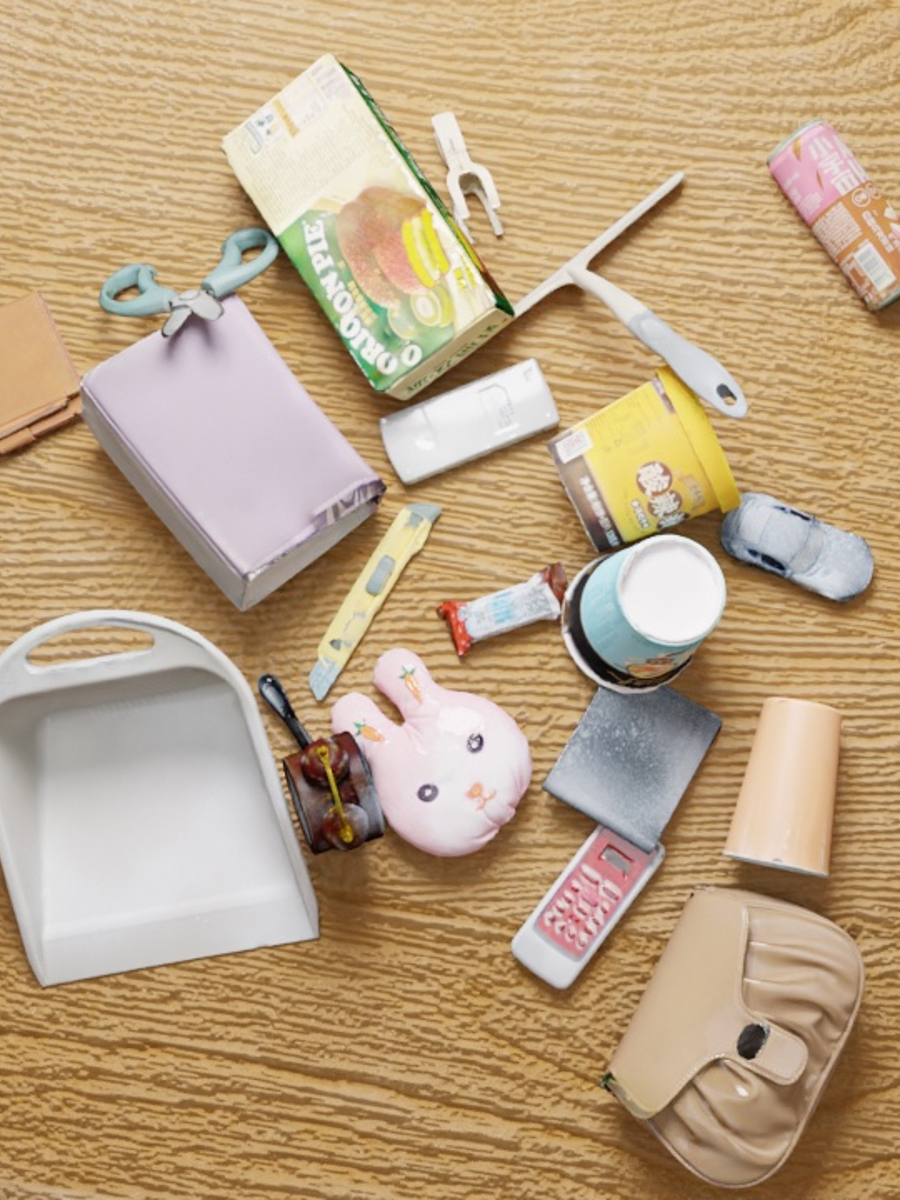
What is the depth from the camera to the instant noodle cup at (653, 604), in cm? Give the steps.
Opposite edges: (561, 606), (725, 606)
True size across the view ≈ 11.9 cm
Size in the image = 725 - 561 = 164 px
Focal length ≈ 1530 px
Distance = focal length × true size / size in the image = 1530 × 11.9 / 164 = 111.0 cm
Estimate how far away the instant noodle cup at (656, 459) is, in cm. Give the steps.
Opposite edges: (567, 495), (715, 430)
True size across the view ≈ 12.0 cm
Size in the image = √((715 - 567)² + (495 - 430)²) = 162 px
Distance = focal length × true size / size in the image = 1530 × 12.0 / 162 = 113.3 cm
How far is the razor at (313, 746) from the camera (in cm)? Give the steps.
Opposite edges: (261, 675), (378, 825)
True size across the view ≈ 14.5 cm
Size in the image = √((378 - 261)² + (825 - 675)²) = 190 px
Distance = focal length × true size / size in the image = 1530 × 14.5 / 190 = 116.8 cm
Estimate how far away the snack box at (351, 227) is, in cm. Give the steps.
Opposite edges: (274, 96), (457, 364)
True size across the view ≈ 24.5 cm
Size in the image = √((457 - 274)² + (364 - 96)²) = 325 px
Distance = focal length × true size / size in the image = 1530 × 24.5 / 325 = 115.3 cm
